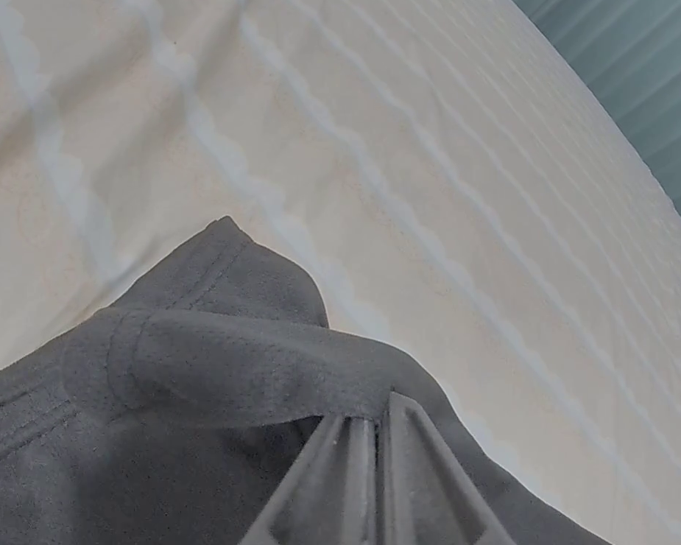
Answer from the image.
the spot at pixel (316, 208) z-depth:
0.210 m
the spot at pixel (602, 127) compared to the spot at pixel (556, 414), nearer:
The spot at pixel (556, 414)
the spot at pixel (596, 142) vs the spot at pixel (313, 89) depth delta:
0.385 m
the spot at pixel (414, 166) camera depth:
0.272 m
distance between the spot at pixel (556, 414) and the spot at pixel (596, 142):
0.630 m
